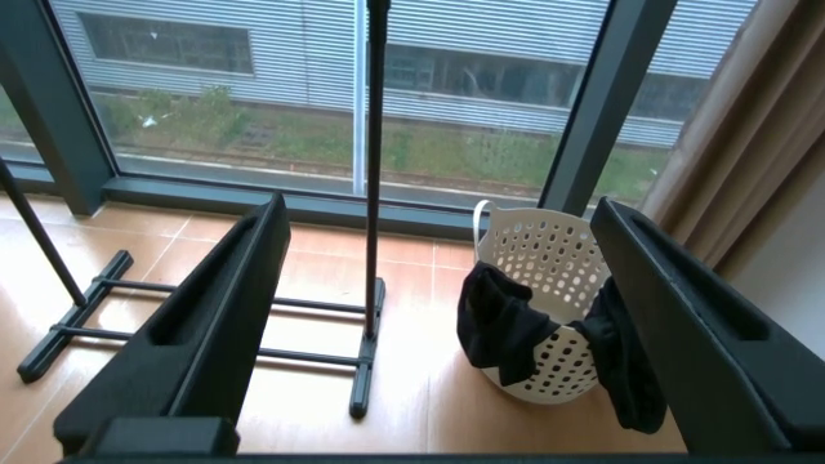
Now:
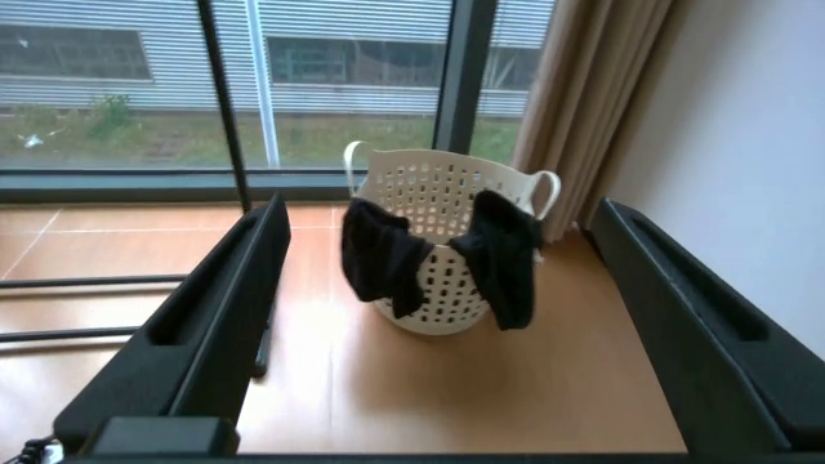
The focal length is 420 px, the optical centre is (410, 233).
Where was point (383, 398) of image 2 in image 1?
out of view
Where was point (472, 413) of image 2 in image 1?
out of view
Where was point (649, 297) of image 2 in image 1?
on the gripper
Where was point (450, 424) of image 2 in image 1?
out of view
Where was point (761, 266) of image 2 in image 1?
out of view
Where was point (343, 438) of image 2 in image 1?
out of view
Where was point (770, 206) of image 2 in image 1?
out of view
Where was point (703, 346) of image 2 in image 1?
on the gripper
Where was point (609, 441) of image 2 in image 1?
out of view
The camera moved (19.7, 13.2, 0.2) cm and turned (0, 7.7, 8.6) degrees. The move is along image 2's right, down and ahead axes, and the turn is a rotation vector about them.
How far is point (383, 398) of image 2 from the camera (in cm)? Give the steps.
Same point in image 1: out of view, so can't triangulate
Depth ≈ 86.9 cm
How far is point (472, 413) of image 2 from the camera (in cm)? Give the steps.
Same point in image 1: out of view, so can't triangulate
Depth ≈ 86.8 cm
